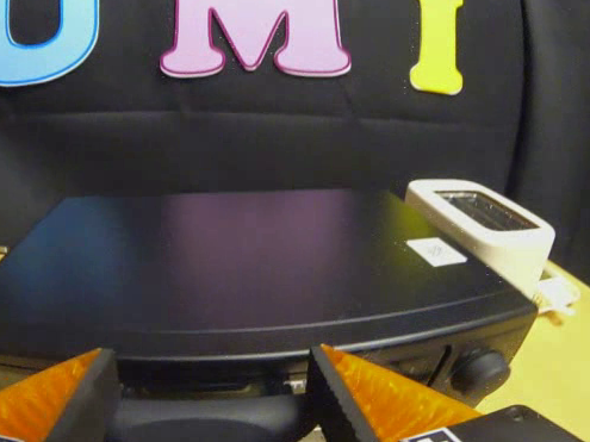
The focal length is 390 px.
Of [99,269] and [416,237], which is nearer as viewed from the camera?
[99,269]

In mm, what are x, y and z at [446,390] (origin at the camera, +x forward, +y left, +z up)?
(198, -95, -113)

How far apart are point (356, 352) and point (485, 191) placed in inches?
16.24

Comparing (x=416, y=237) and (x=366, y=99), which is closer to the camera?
(x=416, y=237)

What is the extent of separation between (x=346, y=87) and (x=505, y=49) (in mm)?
530

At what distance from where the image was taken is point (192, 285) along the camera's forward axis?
0.643 ft

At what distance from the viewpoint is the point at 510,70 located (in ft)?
2.789

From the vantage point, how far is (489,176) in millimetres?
934

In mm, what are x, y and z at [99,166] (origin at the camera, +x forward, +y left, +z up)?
(603, 333, 107)

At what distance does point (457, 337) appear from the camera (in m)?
0.176

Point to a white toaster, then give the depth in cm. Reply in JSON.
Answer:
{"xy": [485, 228], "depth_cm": 36.9}

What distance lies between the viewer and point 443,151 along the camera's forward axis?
0.845 meters

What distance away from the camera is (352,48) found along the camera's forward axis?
68.2cm

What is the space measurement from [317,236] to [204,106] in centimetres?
46.9

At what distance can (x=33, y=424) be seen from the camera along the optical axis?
7.4 centimetres

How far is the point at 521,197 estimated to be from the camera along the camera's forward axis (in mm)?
975

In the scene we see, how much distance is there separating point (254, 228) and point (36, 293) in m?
0.151

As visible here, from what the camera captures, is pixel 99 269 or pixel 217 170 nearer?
pixel 99 269

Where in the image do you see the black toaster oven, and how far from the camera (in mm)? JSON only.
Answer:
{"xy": [229, 275], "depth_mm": 208}
